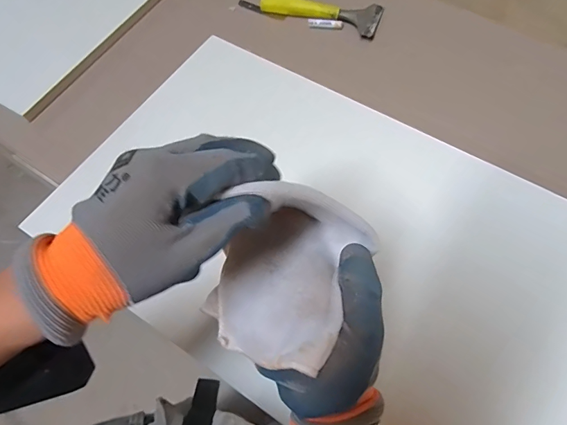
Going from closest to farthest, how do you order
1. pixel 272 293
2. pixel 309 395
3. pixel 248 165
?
pixel 248 165
pixel 309 395
pixel 272 293

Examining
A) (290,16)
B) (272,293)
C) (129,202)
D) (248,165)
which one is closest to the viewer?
(129,202)

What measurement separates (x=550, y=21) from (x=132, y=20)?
2240 mm

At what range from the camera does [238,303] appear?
1.093 ft

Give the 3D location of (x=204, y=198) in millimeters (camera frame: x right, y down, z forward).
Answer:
(-43, -8, 215)

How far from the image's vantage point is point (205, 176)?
20.8cm

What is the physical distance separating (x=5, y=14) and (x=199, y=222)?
3.428 ft

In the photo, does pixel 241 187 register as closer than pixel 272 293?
Yes

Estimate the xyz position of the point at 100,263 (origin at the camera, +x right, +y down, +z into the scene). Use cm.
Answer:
(-8.8, 2.5, 19.1)

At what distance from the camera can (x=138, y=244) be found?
0.647 feet

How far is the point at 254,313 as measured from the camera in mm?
318

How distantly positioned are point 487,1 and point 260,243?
245.1 centimetres

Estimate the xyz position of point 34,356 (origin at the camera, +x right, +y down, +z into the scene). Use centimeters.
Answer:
(-14.7, 8.5, 23.3)

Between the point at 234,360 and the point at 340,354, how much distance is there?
0.694 feet

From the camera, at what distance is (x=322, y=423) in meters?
0.276

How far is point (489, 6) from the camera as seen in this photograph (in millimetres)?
2160

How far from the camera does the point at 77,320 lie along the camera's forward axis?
0.637ft

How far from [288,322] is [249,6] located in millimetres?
643

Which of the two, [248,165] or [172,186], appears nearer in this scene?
[172,186]

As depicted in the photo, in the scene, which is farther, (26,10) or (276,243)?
(26,10)

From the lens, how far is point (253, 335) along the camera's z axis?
1.023 ft

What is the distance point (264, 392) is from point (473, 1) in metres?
2.463

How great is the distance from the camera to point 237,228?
22.0 centimetres
